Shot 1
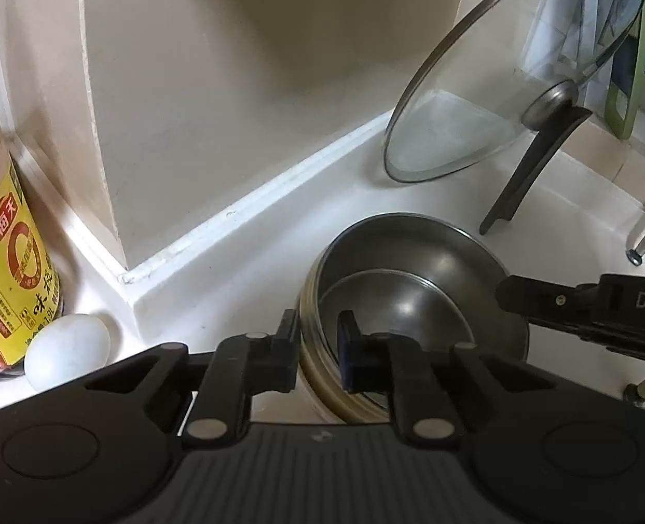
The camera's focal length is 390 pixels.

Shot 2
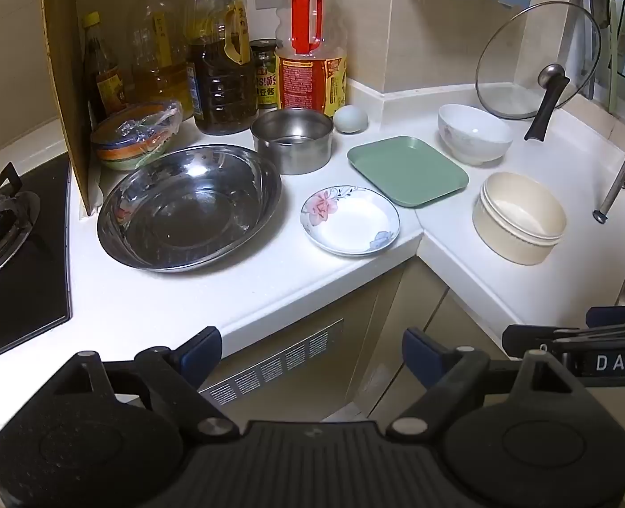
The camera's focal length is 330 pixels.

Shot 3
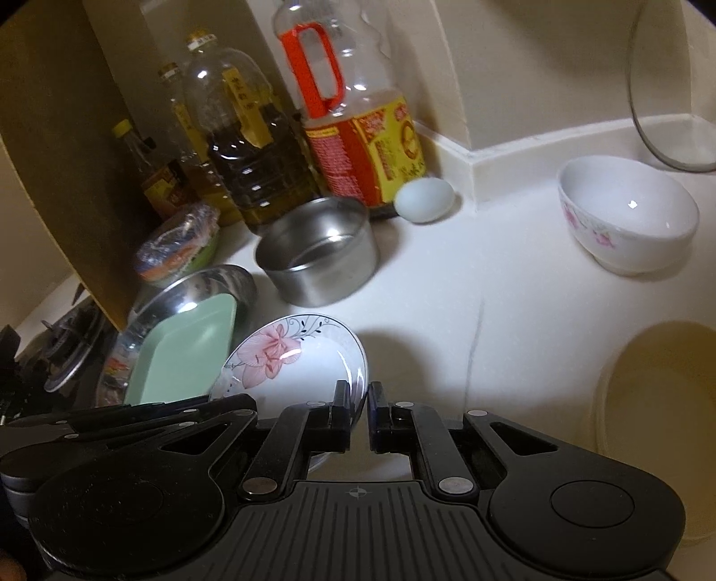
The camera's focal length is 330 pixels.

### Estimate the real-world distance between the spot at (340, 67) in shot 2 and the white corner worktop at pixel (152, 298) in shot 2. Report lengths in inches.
Approximately 16.2 inches.

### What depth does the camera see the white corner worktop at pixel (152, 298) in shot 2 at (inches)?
I'd estimate 11.7 inches.

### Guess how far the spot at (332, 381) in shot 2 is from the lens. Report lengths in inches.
Estimated at 25.4 inches.

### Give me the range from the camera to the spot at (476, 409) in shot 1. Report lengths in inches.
Around 2.9 inches.

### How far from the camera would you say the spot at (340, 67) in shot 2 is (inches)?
I'd say 17.6 inches.

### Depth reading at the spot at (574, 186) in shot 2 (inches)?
It's roughly 17.7 inches from the lens.

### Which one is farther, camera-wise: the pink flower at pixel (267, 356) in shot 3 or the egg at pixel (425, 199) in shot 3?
Probably the egg.

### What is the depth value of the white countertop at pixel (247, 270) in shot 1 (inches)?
Around 11.3 inches.

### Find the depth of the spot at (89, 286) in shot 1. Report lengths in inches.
9.5 inches or so.

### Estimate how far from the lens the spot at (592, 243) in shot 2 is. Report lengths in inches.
The depth is 14.0 inches.

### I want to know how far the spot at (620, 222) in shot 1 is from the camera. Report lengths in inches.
About 16.8 inches.

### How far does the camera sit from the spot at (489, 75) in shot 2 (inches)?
The camera is 23.2 inches from the spot at (489, 75) in shot 2.

